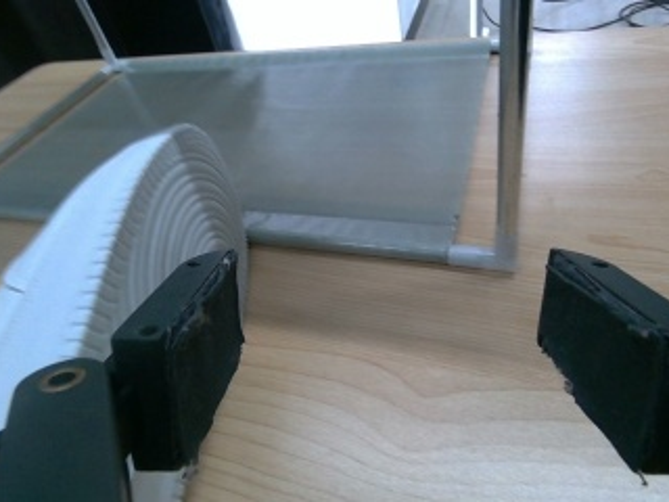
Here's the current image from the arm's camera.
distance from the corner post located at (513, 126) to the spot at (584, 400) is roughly 12.8 centimetres
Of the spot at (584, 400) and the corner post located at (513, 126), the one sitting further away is the corner post located at (513, 126).
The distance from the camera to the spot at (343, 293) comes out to 25.5 centimetres.
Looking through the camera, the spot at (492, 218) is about 27.1 centimetres away.
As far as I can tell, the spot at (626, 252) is 23.6 centimetres from the camera.
